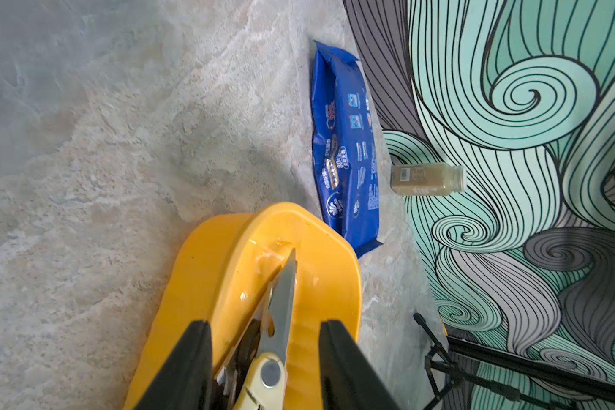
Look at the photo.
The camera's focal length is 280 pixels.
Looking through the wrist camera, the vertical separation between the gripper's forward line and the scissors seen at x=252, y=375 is 114 millimetres down.
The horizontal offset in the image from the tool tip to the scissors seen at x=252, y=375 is 9 millimetres left.
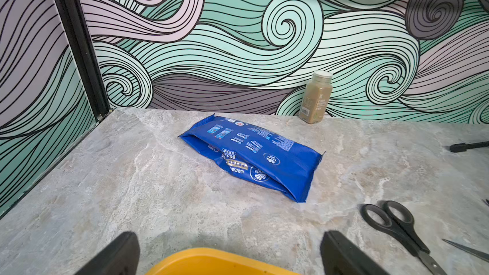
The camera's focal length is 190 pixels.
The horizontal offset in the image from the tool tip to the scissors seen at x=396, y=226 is 209 millimetres right.
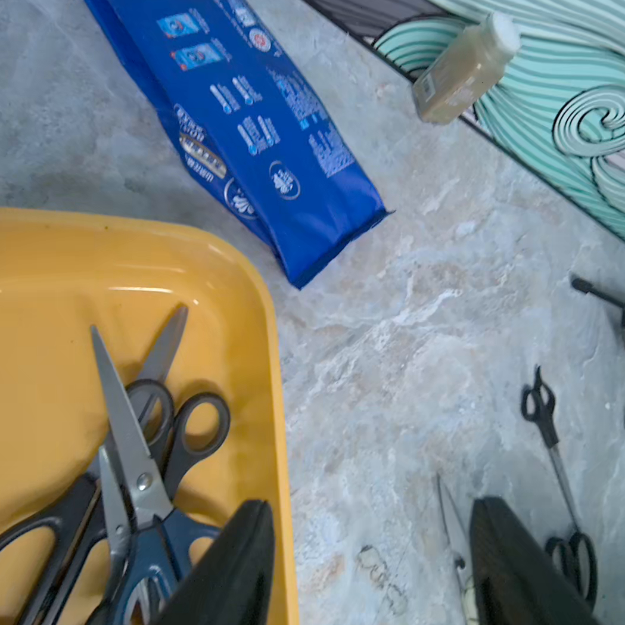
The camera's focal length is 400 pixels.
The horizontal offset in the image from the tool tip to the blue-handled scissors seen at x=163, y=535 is 107 millimetres left.
